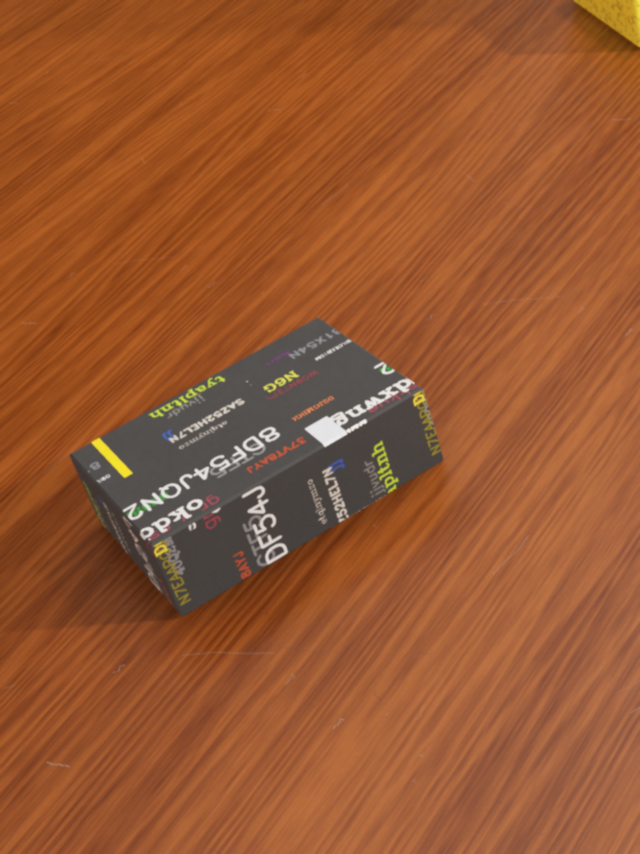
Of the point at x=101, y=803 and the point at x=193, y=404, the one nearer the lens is the point at x=101, y=803.
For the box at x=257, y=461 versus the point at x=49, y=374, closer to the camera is the box at x=257, y=461.
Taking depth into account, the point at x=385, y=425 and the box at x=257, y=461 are 1.7 inches apart.
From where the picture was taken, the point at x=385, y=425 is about 20.1 inches away.
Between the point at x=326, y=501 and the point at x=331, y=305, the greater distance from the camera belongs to the point at x=331, y=305.
